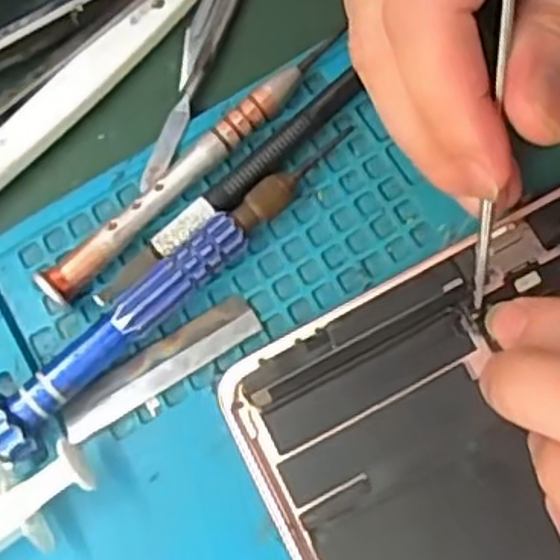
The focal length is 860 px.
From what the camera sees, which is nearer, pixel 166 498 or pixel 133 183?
pixel 166 498

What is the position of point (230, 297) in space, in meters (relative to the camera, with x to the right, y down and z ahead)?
(-0.014, 0.005, 0.238)

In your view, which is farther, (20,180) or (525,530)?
(20,180)

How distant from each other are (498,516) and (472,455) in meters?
0.015

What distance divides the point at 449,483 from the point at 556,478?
35mm

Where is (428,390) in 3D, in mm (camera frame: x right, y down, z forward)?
(39, 29, 224)

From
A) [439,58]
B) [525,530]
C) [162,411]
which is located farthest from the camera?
[162,411]

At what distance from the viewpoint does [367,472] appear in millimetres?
221

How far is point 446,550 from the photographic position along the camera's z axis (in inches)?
8.32

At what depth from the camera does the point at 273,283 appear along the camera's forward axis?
9.36 inches

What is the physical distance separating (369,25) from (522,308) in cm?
8.1

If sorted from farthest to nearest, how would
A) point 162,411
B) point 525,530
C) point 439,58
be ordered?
point 162,411 > point 525,530 > point 439,58

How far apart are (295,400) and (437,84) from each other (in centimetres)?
9.1

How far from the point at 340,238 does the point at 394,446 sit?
0.059 m

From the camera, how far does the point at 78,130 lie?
0.258m

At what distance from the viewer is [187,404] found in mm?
232

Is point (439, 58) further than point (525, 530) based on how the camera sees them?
No

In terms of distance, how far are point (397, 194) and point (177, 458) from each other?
0.093 metres

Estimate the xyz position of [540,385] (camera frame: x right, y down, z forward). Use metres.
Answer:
(0.057, 0.023, 0.184)

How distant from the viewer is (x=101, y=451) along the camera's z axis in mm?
232

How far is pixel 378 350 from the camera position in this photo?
0.746ft

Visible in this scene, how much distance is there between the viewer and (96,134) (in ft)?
0.848

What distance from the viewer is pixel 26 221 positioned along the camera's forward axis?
25.1 cm
